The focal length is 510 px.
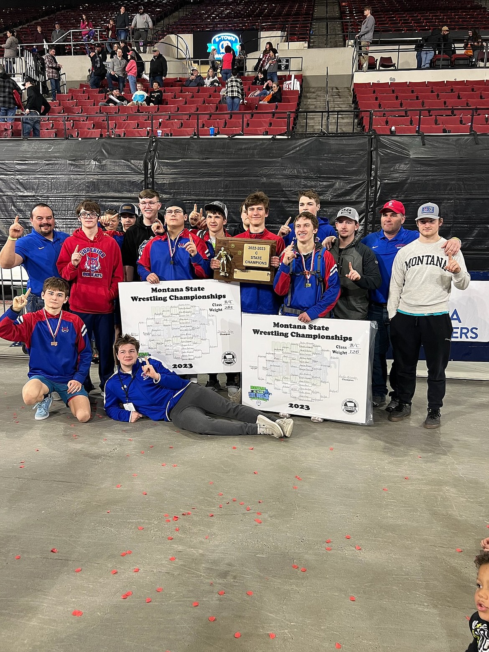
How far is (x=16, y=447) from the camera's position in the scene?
4234mm

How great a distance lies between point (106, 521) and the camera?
3176 mm

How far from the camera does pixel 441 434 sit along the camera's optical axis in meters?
4.58

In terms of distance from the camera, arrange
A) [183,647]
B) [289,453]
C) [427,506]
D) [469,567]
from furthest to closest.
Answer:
[289,453] → [427,506] → [469,567] → [183,647]

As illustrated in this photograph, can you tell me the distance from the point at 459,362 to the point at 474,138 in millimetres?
4185

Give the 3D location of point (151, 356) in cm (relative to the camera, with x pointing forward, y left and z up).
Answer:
(531, 98, -32)

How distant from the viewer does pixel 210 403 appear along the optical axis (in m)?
4.60

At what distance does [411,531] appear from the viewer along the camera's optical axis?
10.2 ft

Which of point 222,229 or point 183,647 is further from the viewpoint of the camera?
point 222,229

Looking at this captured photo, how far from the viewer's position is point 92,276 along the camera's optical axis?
5.19 m

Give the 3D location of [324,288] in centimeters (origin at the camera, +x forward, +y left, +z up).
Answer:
(468, -73, 35)

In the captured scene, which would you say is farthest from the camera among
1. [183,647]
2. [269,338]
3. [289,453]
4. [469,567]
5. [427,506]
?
[269,338]

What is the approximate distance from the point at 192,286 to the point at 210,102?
1082cm

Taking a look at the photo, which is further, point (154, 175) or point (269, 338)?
point (154, 175)

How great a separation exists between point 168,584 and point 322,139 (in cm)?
799

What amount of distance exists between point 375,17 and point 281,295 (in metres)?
19.7

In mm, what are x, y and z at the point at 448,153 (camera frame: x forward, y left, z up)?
(8555, -3439, 2911)

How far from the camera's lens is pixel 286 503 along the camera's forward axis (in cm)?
341

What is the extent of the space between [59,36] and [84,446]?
19892mm

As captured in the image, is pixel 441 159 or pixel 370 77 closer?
pixel 441 159

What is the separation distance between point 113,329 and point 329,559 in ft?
11.3

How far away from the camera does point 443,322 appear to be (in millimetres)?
4562

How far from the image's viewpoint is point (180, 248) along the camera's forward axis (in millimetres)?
5184
